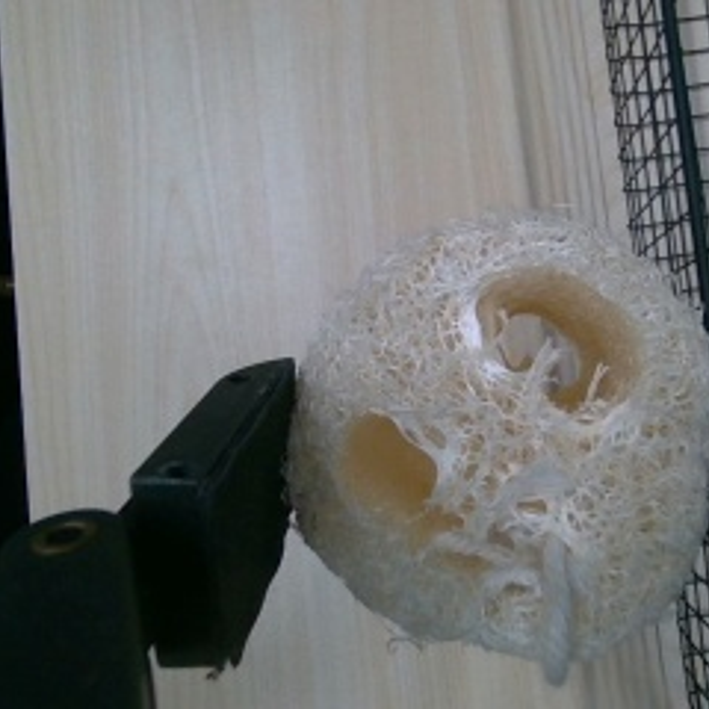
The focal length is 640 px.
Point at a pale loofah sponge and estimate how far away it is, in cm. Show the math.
Location: (506, 426)
Edges: (443, 639), (575, 225)
Apparent size = √((575 − 443)² + (639 − 225)²) = 435 px
Real size ≈ 5.6 cm
Distance from the camera = focal length × real size ÷ apparent size = 640 × 5.6 ÷ 435 = 8.2 cm
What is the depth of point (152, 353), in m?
0.254
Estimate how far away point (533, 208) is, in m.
0.246
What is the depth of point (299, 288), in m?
0.251
